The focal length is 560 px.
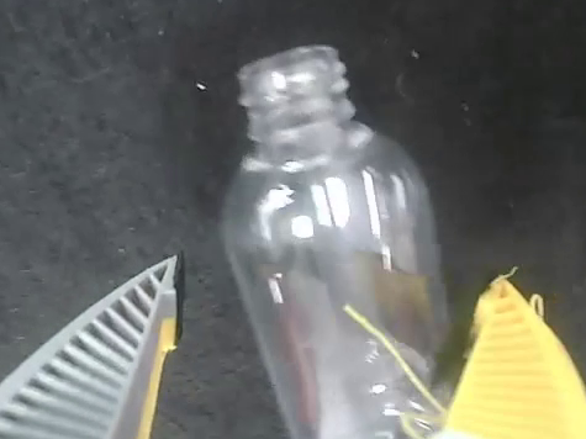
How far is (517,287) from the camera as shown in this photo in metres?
0.14

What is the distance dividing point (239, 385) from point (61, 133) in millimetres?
84

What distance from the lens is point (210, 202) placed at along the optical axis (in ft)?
0.44

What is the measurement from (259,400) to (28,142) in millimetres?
93

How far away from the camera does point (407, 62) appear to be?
12.1 centimetres

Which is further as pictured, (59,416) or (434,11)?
(434,11)

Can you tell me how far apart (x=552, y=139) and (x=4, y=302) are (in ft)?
0.46

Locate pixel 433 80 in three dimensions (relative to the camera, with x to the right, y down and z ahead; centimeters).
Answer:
(3.0, -3.0, 12.3)

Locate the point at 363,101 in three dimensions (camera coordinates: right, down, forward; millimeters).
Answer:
(15, -26, 124)

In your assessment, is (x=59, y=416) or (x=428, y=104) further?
(x=428, y=104)

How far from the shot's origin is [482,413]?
3.65 inches

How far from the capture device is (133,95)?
0.12m

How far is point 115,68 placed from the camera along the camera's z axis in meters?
0.12

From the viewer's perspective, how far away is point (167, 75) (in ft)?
0.39

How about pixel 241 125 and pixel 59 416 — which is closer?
pixel 59 416

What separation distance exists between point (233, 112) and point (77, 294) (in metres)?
0.06

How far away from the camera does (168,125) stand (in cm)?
12.5

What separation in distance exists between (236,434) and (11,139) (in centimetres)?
10.4

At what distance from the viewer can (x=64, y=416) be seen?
0.08 metres

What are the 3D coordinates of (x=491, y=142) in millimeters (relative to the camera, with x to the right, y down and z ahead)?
(44, -17, 129)
